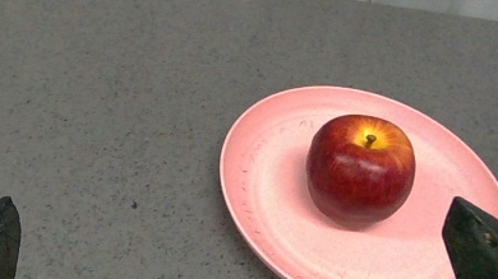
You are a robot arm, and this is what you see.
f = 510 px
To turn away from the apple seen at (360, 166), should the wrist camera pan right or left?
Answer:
left
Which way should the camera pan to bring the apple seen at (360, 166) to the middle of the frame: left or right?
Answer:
right
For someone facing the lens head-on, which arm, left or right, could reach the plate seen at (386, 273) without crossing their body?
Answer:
left
